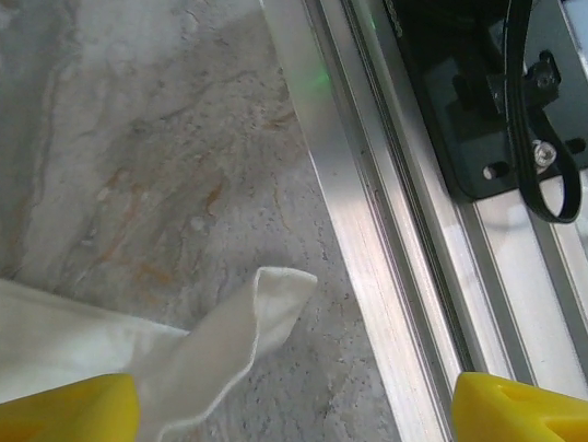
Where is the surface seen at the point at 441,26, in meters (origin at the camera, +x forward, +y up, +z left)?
(0.186, 0.083, -0.063)

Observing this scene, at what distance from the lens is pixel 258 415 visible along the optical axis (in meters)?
0.168

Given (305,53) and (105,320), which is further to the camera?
(305,53)

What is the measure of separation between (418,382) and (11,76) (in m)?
0.212

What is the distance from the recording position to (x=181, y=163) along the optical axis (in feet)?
0.589

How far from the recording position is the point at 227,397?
0.553 ft

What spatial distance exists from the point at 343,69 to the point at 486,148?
7.0 centimetres

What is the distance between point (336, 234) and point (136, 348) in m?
0.093

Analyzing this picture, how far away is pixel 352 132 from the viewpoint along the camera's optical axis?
0.612 feet

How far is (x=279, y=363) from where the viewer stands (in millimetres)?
171

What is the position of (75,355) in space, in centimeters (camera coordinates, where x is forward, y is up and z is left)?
(16.7, -5.3, 8.7)

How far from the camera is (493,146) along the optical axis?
183mm

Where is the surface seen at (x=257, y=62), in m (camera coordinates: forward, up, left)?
(0.187, 0.068, 0.016)

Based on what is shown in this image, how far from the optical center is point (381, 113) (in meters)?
0.192

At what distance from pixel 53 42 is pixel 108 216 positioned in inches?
3.14

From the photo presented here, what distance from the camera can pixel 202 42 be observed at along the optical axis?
18.7 cm

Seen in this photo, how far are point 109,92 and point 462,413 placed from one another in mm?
175

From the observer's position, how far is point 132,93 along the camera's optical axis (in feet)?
0.597

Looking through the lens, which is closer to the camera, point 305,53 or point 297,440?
point 297,440

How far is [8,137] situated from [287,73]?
0.121 m
